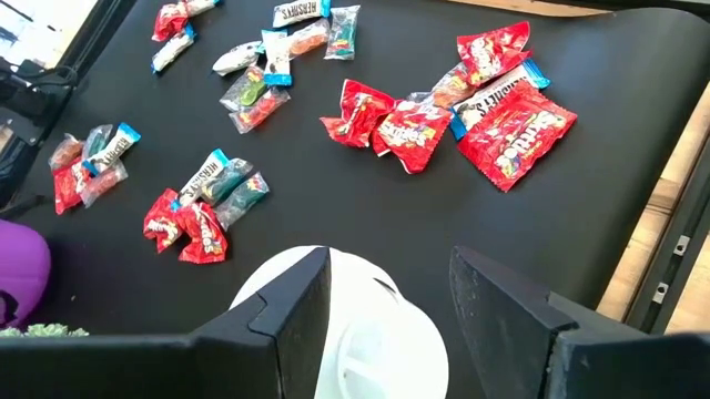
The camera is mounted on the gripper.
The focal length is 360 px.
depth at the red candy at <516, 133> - 30.9 cm
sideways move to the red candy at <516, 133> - 12.2 cm to the right
